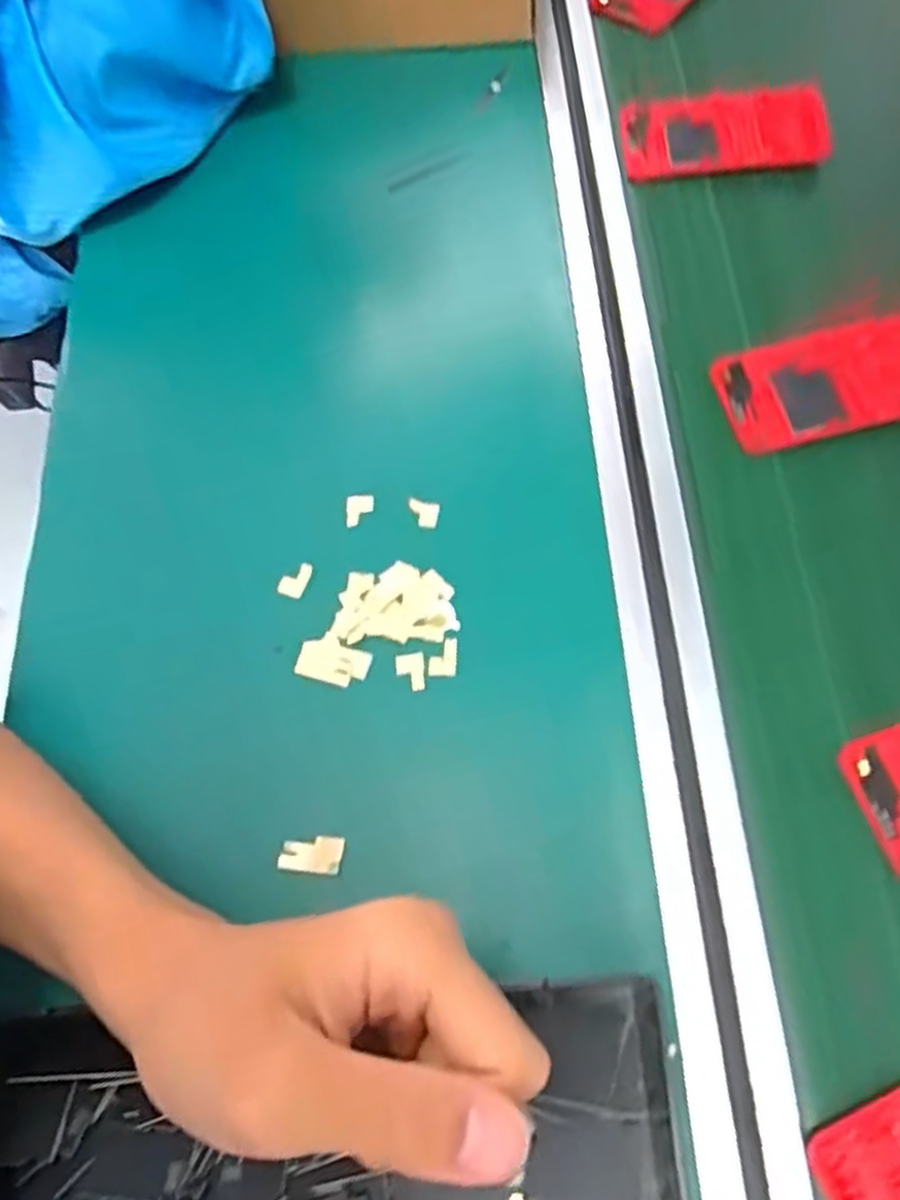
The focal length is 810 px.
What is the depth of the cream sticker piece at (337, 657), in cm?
39.3
